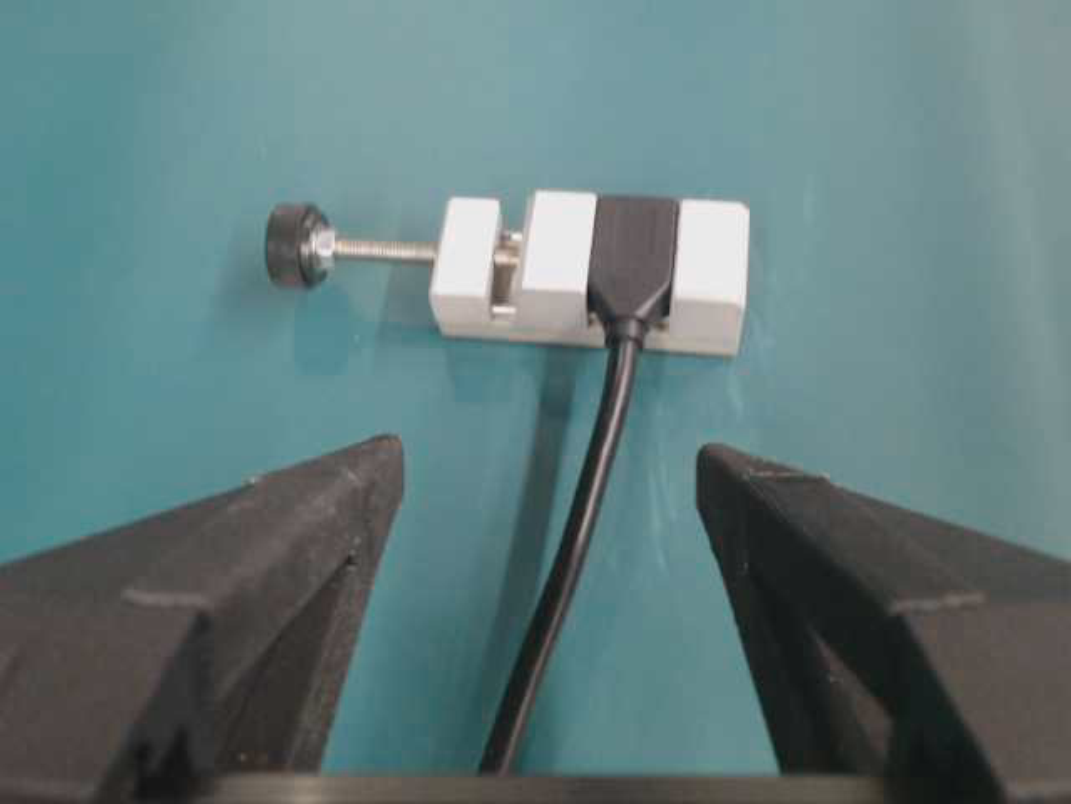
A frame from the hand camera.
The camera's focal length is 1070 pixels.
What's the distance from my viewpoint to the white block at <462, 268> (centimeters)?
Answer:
That's 22.3cm.
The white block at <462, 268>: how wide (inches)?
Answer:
That'd be about 0.5in.
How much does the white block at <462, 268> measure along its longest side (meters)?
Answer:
It's about 0.028m long.
